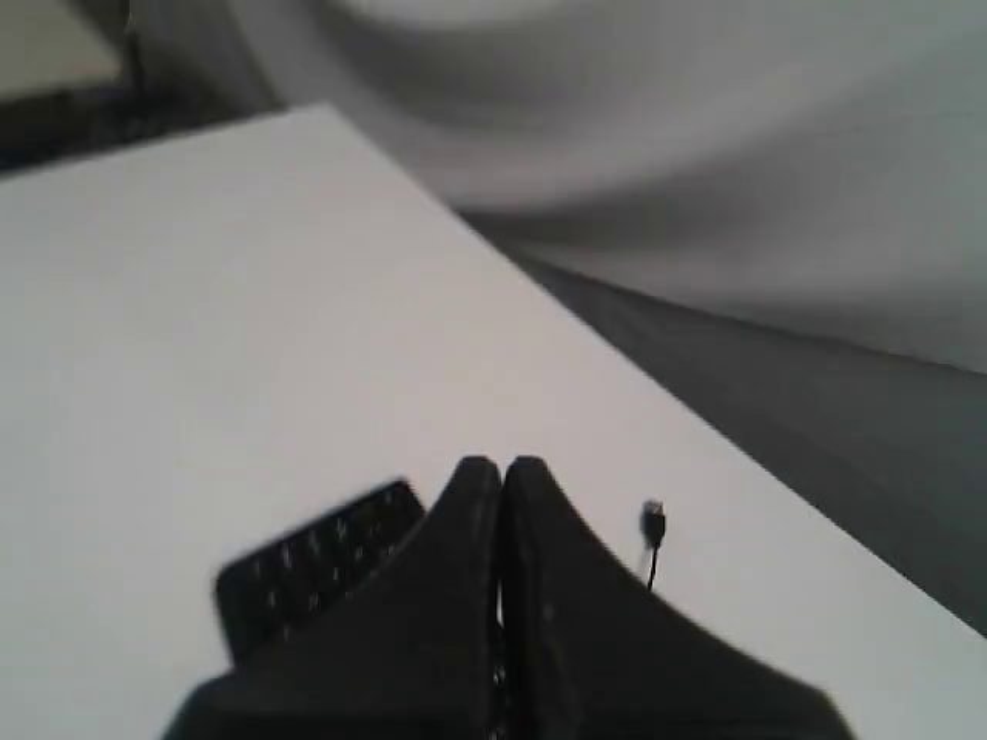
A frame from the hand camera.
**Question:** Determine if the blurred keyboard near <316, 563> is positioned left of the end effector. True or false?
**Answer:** True.

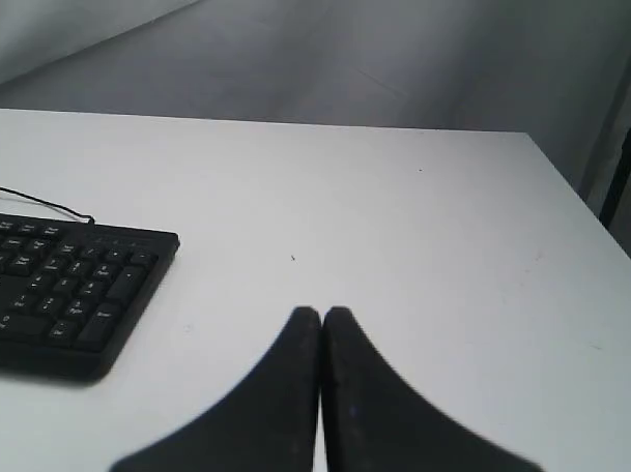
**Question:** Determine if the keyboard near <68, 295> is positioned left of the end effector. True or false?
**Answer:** True.

